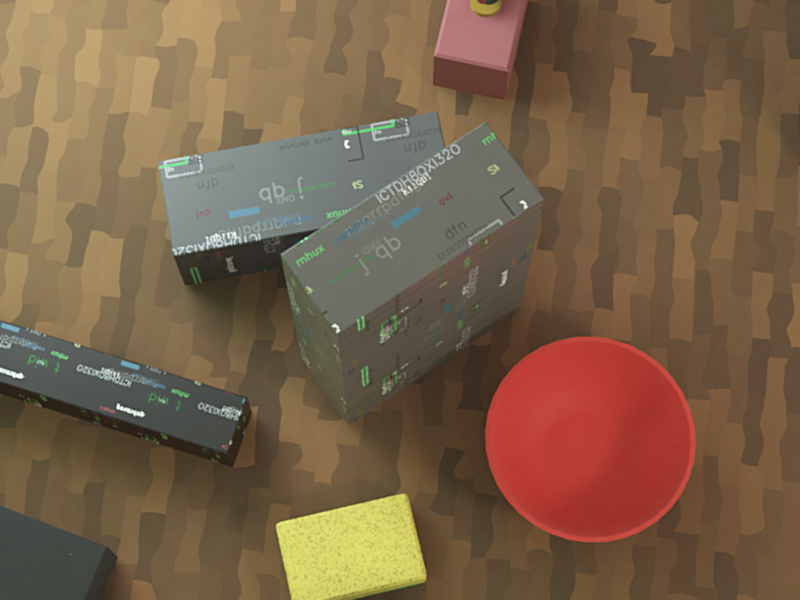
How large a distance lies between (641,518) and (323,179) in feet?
1.01

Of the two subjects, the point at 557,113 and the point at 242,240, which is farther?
the point at 557,113

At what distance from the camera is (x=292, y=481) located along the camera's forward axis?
1.22 metres

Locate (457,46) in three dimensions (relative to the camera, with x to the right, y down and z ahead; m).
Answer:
(0.040, -0.176, 1.251)

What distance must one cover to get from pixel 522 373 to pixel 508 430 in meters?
0.04

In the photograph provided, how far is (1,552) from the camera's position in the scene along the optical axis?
115.6 centimetres

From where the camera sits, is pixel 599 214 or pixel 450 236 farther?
pixel 599 214

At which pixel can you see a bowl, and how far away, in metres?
[590,439], 1.221 metres

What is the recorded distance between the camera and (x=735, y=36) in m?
1.31

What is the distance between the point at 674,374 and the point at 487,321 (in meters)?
0.14

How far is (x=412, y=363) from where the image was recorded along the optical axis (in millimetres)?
1186

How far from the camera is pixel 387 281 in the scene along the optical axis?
3.343ft

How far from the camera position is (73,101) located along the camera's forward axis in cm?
129.7

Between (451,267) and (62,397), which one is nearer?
(451,267)

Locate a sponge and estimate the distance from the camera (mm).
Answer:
(352, 551), 1176 mm

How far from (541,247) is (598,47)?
160mm

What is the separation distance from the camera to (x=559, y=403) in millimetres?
1226

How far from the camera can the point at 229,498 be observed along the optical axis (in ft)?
3.98

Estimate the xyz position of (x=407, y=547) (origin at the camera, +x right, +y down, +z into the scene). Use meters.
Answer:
(0.005, 0.162, 1.177)
